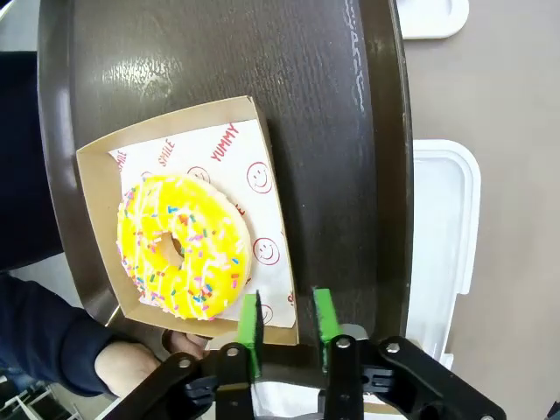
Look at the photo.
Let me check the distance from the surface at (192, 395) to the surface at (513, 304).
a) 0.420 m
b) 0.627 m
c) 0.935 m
a) 0.420 m
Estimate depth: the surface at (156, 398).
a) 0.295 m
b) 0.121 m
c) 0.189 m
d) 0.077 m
d) 0.077 m
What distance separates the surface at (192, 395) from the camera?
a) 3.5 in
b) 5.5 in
a) 3.5 in
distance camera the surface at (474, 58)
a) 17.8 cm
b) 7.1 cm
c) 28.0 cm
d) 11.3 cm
c) 28.0 cm
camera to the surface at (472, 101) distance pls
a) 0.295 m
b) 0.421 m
a) 0.295 m
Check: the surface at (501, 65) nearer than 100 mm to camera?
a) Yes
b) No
b) No
